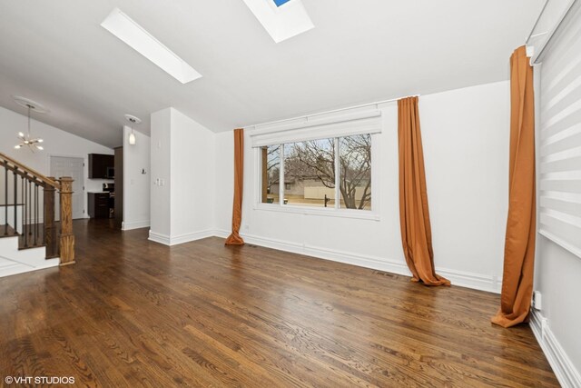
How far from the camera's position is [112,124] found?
593 cm

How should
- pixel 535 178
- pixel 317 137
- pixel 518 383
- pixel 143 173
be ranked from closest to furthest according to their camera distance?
pixel 518 383 → pixel 535 178 → pixel 317 137 → pixel 143 173

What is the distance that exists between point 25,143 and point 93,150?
2097 millimetres

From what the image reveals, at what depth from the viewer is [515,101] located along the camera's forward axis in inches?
83.4

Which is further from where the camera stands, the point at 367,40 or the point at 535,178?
the point at 367,40

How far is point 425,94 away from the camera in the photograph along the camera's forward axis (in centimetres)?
303

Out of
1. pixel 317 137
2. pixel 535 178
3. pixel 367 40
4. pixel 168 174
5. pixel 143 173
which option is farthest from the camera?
pixel 143 173

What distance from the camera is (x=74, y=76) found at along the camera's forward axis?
3.98 meters

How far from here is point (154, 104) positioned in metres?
4.58

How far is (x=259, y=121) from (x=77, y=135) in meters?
6.59

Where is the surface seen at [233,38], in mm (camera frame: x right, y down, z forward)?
(-614, -1679, 2719)

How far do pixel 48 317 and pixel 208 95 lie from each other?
327 centimetres

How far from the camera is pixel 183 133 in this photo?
4.86 m

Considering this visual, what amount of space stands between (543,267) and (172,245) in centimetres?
496

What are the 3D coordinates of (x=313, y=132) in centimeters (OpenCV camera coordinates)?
(37, -98, 401)

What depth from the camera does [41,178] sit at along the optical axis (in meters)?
3.46

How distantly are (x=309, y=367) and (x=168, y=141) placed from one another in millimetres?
4418

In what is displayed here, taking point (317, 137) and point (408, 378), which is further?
point (317, 137)

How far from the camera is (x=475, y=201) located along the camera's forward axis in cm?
281

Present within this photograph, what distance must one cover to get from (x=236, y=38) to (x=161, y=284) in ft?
9.39

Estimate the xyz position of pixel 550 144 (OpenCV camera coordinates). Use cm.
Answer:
(191, -37, 184)

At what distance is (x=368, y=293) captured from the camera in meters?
2.72

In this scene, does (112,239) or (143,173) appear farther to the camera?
(143,173)
